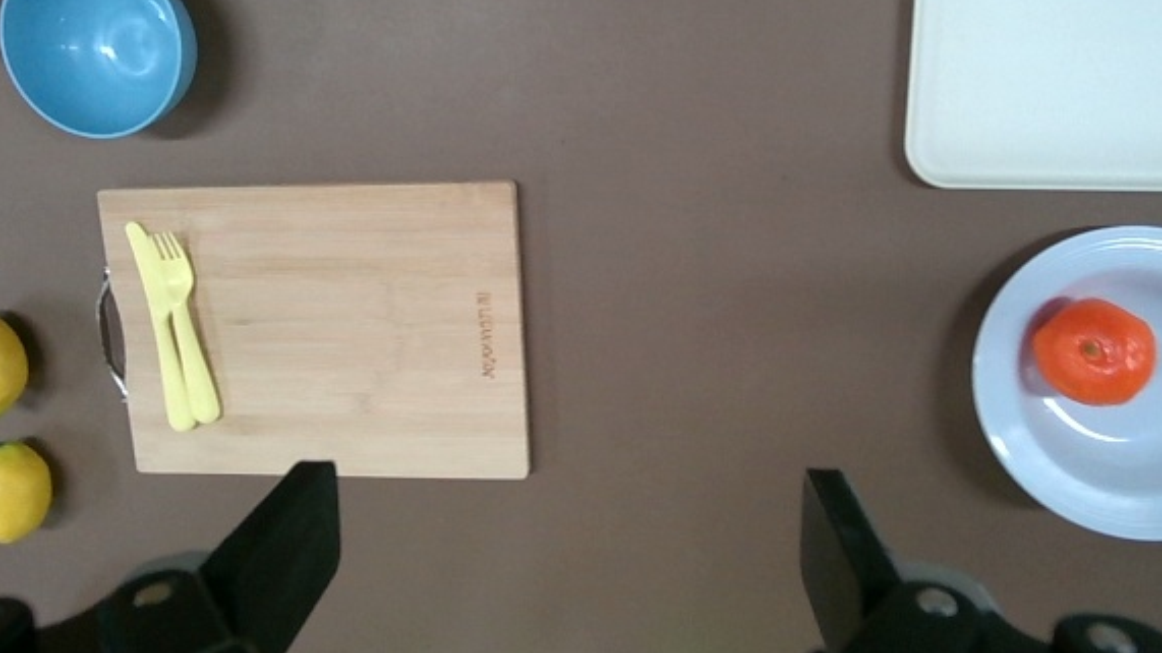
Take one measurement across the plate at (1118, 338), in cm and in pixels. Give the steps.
Real size ≈ 23.9 cm
Opposite edges: (1118, 228), (1118, 536)
Size in the image = 536 − 228 = 308 px
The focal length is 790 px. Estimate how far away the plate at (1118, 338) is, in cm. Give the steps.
Depth = focal length × real size ÷ size in the image = 790 × 23.9 ÷ 308 = 61.3 cm
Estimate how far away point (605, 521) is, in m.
0.645
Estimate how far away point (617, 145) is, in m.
0.594
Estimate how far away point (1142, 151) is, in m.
0.568
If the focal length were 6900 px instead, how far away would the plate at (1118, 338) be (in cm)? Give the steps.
Depth = focal length × real size ÷ size in the image = 6900 × 23.9 ÷ 308 = 535.4 cm
